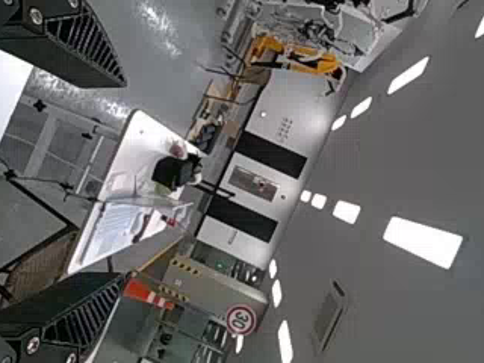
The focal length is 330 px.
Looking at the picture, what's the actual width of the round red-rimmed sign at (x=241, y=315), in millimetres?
441

